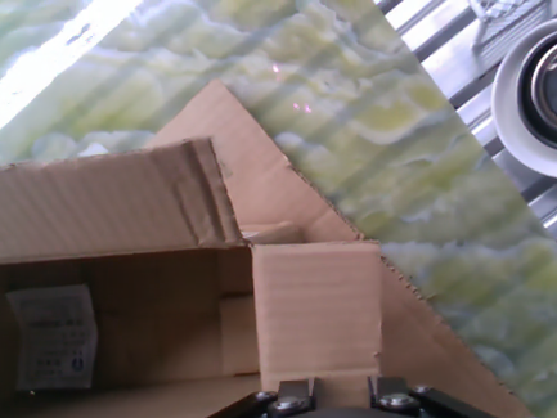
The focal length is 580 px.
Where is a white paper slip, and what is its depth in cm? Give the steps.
Location: (54, 309)
Endpoints: (49, 288), (58, 387)
Apparent size = √((58 − 49)² + (387 − 288)²) = 99 px
Real size ≈ 6.7 cm
Depth = focal length × real size ÷ apparent size = 580 × 6.7 ÷ 99 = 39.3 cm
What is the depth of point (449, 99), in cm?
39.1
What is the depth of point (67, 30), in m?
0.410
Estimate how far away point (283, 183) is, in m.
0.394
